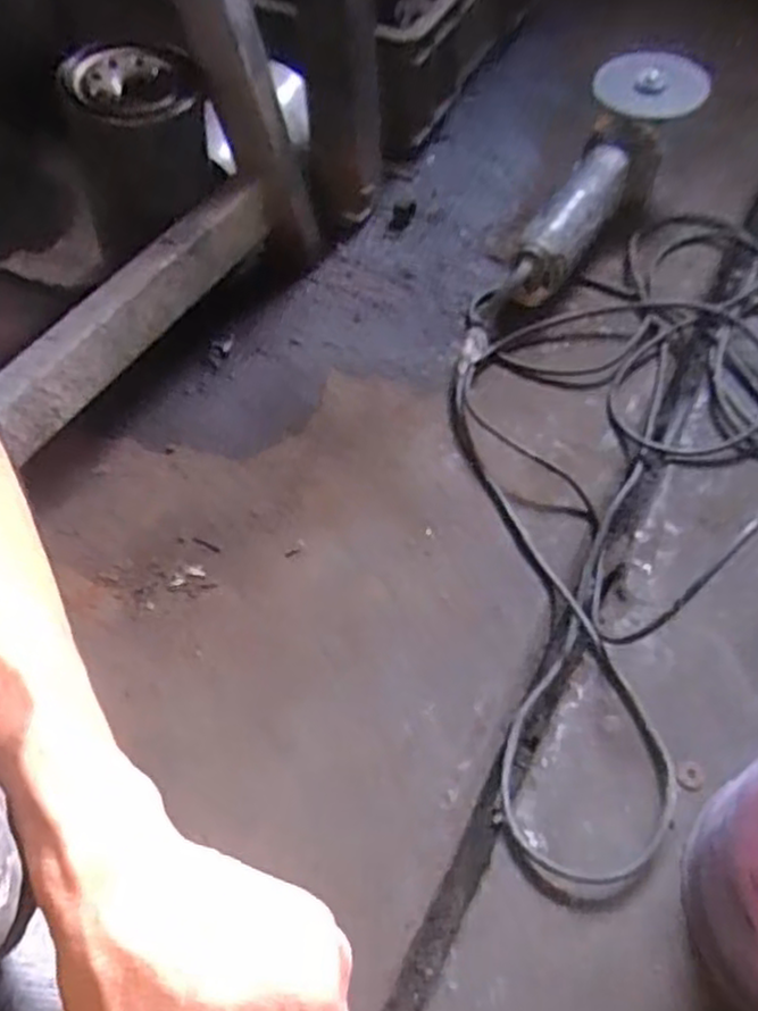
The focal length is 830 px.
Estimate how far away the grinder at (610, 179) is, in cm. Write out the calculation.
Endpoints: (674, 53), (516, 304)
Real span: about 27.7 cm
Apparent span = sqrt((674 - 516)^2 + (304 - 53)^2) = 297 px
Depth = focal length * real span / apparent span = 830 * 27.7 / 297 = 77.4 cm
